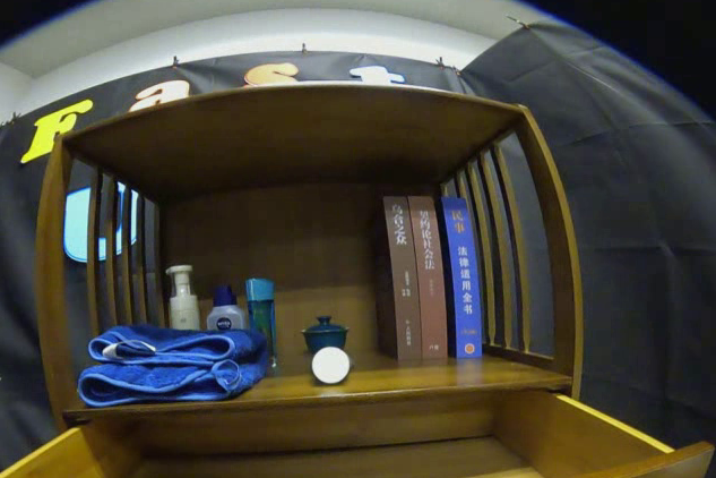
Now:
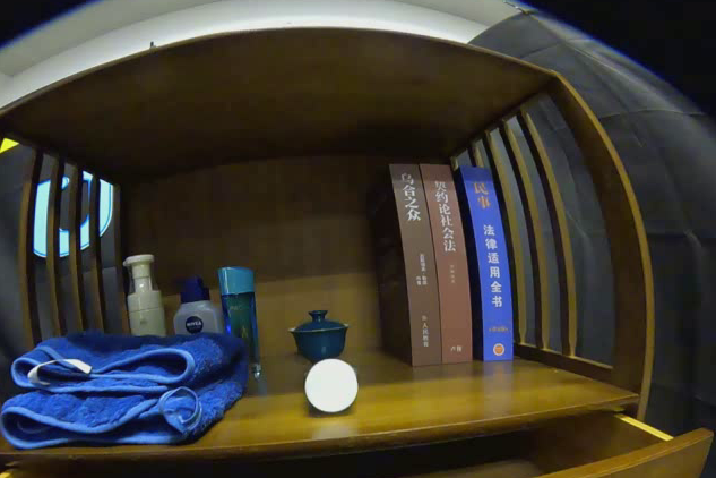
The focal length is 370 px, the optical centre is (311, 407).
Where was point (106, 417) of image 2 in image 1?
[170, 380]
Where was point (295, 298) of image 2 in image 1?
[306, 305]
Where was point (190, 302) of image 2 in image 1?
[221, 306]
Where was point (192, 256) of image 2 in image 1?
[221, 267]
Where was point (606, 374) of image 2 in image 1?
[549, 363]
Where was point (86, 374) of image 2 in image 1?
[152, 352]
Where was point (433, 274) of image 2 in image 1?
[416, 288]
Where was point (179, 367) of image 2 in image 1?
[223, 349]
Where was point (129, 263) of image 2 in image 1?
[172, 271]
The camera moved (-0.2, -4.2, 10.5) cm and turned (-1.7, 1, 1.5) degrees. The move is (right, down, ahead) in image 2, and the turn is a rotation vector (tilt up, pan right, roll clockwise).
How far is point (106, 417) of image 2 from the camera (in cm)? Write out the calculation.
Match in image 1: (170, 380)
Lens distortion: too large to triangulate
Estimated depth ≈ 22.0 cm
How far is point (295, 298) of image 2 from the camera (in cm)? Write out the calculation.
Match in image 1: (306, 305)
Lens distortion: too large to triangulate
Estimated depth ≈ 52.8 cm
